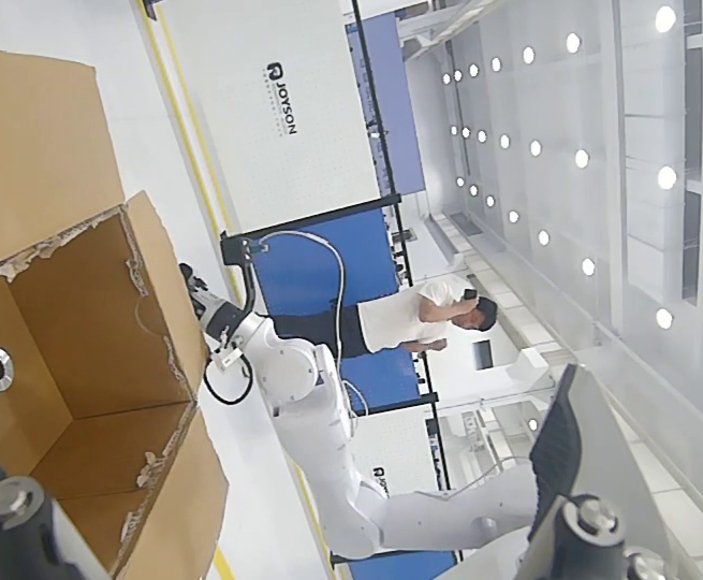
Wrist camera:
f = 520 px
The distance between the camera and point (574, 74) comes out to 7.33m.
The depth of point (665, 127) is 6.01m.
distance from point (665, 127) to point (574, 74) is roughly 1.77m
Between point (523, 489) and point (608, 248), the object deeper in the scene is point (608, 248).
Point (362, 238) lies at roughly 3.29m from the camera.
The depth offset of point (384, 444) relative to point (216, 490) is 3.20m.
Point (523, 489) lies at a distance from point (608, 248) of about 7.29m.
